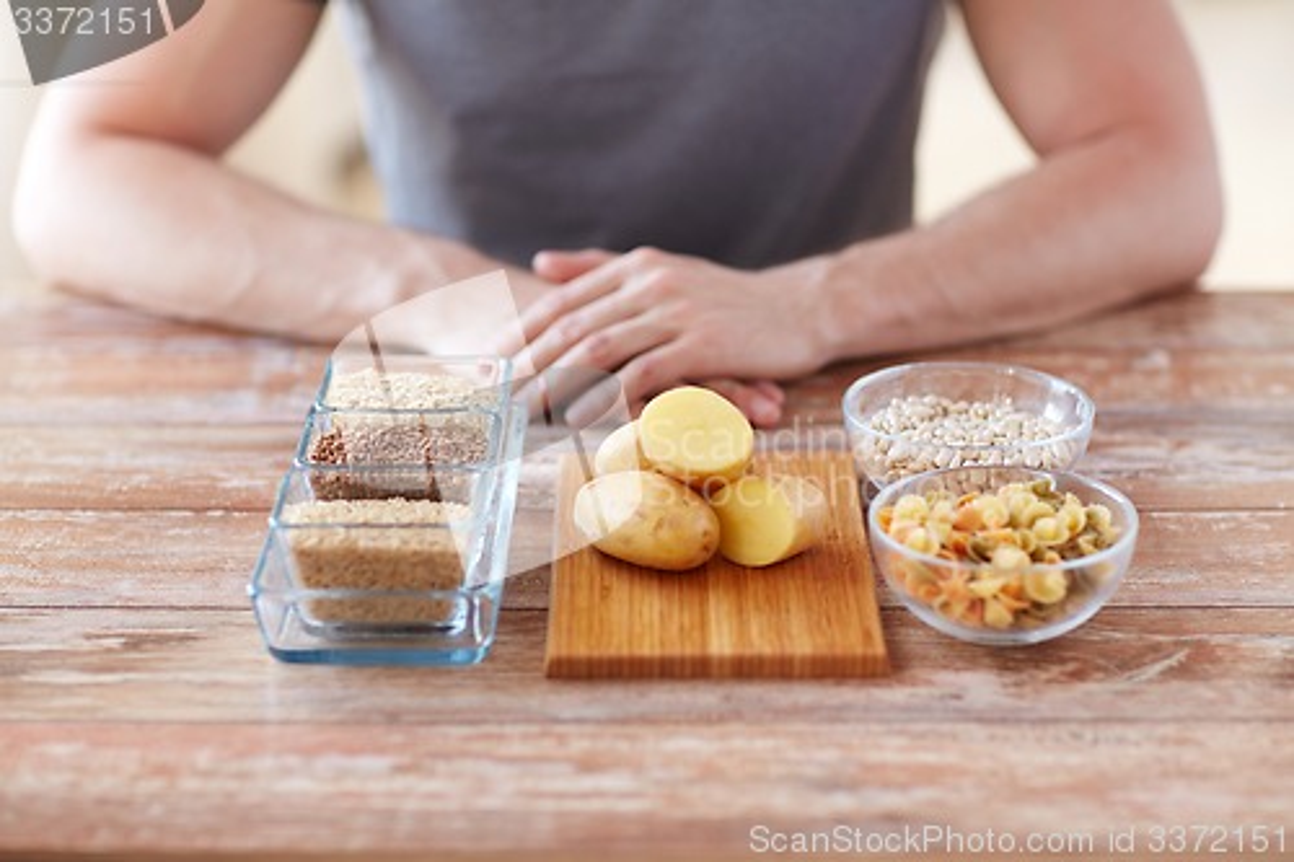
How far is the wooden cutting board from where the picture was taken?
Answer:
117.0 cm
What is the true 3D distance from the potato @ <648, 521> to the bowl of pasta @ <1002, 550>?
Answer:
17.6 cm
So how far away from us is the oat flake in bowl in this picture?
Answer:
130.7 cm
